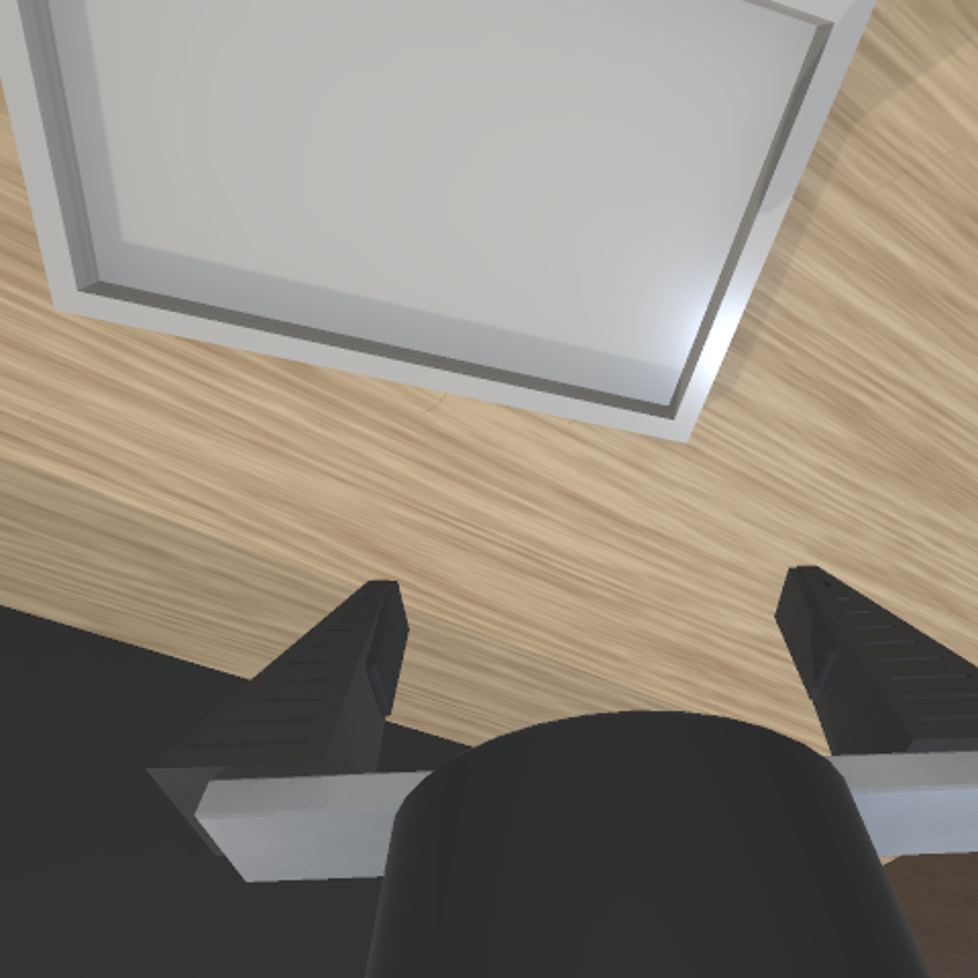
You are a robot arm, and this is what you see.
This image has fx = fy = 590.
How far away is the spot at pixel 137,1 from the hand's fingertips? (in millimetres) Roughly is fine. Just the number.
174
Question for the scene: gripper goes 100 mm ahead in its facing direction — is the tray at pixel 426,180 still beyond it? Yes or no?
no
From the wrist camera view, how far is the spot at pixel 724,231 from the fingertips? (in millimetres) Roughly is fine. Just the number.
111
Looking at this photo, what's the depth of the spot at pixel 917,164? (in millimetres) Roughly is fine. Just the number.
162
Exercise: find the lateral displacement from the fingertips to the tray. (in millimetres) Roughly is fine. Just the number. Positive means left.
41
